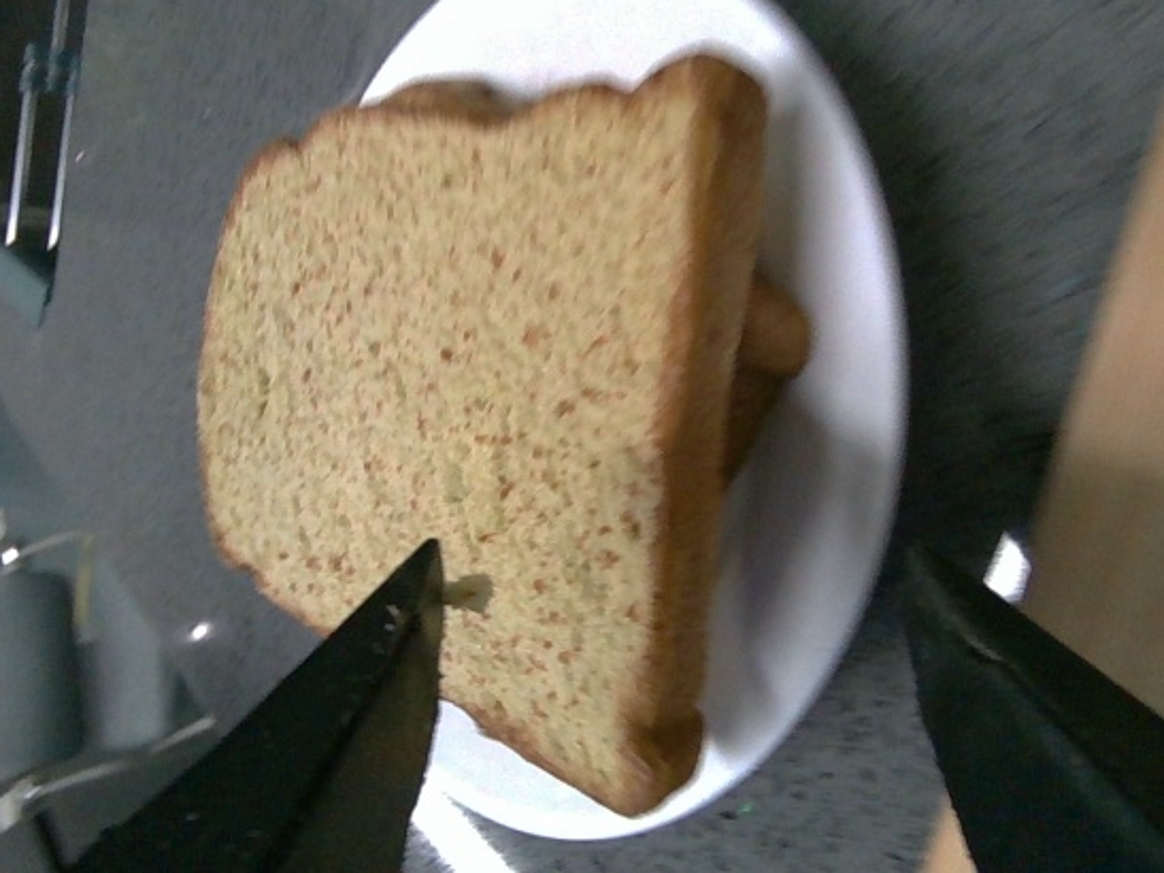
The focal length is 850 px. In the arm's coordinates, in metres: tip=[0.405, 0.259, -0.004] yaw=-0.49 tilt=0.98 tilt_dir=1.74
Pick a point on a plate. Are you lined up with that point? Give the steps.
Plate: pixel (596, 5)
Going straight down, the gripper lands at: (858, 559)
Error right in the picture ~ -0.052 m
Error up in the picture ~ 0.122 m
Picture right, in the arm's axes = (cos(yaw), sin(yaw)) = (cos(-0.49), sin(-0.49)) = (0.882, -0.471)
Picture up, in the arm's axes = (-sin(yaw), cos(yaw)) = (0.471, 0.882)
Move = error right * picture right + error up * picture up = -0.052 * (0.882, -0.471) + 0.122 * (0.471, 0.882) = (0.012, 0.132) m
New position = tip + move = (0.405, 0.259) + (0.012, 0.132) = (0.417, 0.391) m
Length of the move = sqrt(0.012**2 + 0.132**2) = 0.133 m
Lined up (within 0.02 m)? 0.133 >= 0.02, so no
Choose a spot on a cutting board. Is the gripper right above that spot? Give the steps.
Cutting board: pixel (1150, 522)
Going straight down, the gripper lands at: (858, 559)
Error right in the picture ~ 0.042 m
Error up in the picture ~ 0.006 m
Picture right, in the arm's axes = (cos(yaw), sin(yaw)) = (cos(-0.49), sin(-0.49)) = (0.882, -0.471)
Picture up, in the arm's axes = (-sin(yaw), cos(yaw)) = (0.471, 0.882)
Move = error right * picture right + error up * picture up = 0.042 * (0.882, -0.471) + 0.006 * (0.471, 0.882) = (0.040, -0.014) m
New position = tip + move = (0.405, 0.259) + (0.040, -0.014) = (0.445, 0.245) m
Length of the move = sqrt(0.040**2 + (-0.014)**2) = 0.042 m
Lined up (within 0.02 m)? 0.042 >= 0.02, so no
